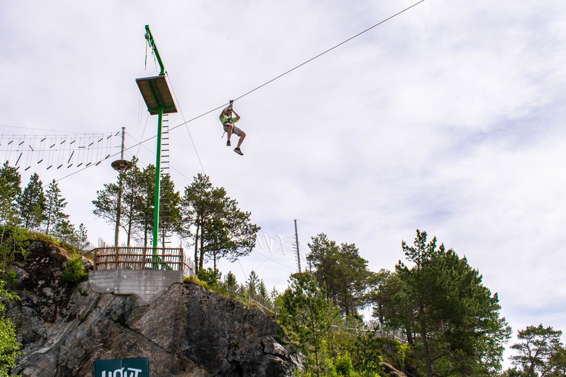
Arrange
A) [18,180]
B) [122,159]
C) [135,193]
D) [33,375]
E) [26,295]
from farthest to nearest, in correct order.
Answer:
1. [18,180]
2. [135,193]
3. [122,159]
4. [26,295]
5. [33,375]

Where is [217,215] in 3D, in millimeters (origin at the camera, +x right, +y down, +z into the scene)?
(-5389, 2184, 32962)

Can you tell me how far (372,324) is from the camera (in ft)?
125

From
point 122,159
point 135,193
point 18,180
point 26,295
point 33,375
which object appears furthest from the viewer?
point 18,180

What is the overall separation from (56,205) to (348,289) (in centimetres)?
3173

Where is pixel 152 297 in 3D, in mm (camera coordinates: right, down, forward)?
(-7010, 5831, 21482)

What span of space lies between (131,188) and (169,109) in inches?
447

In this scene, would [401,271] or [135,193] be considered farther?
[135,193]

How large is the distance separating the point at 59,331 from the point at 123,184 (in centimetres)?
1558

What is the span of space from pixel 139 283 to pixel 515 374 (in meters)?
42.9

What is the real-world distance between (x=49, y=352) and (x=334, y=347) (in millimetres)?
14851

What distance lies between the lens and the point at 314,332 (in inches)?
822

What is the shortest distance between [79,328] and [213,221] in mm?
13396

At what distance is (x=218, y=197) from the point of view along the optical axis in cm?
3311

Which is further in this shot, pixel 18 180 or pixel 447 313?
pixel 18 180

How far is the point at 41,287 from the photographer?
23046 millimetres

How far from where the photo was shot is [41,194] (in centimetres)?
4146

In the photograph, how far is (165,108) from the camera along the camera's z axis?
26189 millimetres

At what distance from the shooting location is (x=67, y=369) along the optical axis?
62.6 ft

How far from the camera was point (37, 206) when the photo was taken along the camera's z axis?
38072 mm

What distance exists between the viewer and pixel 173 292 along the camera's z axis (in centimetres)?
2156

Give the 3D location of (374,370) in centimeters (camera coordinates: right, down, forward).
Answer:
(501, 1009, 2256)

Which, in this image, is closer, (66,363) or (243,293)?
(66,363)
